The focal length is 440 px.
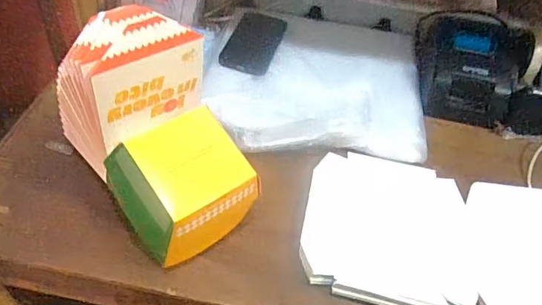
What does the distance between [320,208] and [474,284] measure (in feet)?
0.562

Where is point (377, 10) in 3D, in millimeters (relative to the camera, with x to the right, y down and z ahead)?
(173, -231, 720)

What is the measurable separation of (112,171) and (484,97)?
0.524 m

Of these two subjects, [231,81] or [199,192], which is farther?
[231,81]

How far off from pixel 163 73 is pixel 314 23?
0.389m

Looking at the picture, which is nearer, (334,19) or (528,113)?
(528,113)

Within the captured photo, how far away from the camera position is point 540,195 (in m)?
0.519

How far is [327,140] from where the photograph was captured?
551mm

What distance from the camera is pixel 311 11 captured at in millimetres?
721

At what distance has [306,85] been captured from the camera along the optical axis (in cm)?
63.4

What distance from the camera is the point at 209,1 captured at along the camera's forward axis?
686 millimetres

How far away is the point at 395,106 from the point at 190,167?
0.335m

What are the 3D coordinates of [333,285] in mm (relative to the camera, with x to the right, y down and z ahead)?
(61, 130, 430)

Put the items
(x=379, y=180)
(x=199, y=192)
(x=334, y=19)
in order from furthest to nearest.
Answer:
(x=334, y=19), (x=379, y=180), (x=199, y=192)

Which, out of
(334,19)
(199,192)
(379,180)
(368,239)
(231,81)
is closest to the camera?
(199,192)

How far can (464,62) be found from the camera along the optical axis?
25.69 inches

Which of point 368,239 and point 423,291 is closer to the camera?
point 423,291

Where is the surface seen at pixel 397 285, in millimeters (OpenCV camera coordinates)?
(125, 131, 439)

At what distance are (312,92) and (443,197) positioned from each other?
224 mm

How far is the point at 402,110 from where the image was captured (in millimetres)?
613

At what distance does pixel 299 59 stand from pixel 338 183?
0.232 meters

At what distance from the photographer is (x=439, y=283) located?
0.446 metres

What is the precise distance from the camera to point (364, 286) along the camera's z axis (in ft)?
1.411
